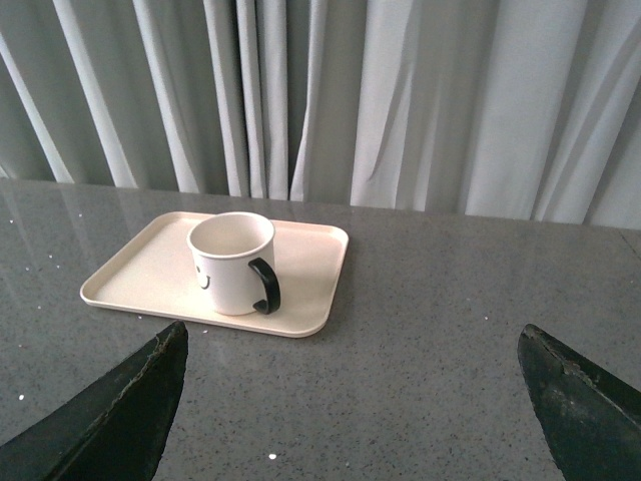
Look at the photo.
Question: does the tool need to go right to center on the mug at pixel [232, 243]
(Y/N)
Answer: N

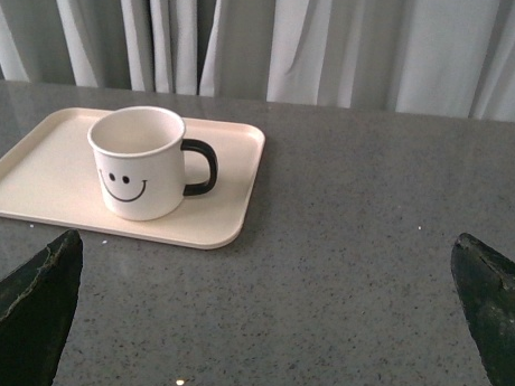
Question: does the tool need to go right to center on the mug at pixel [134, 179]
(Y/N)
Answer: N

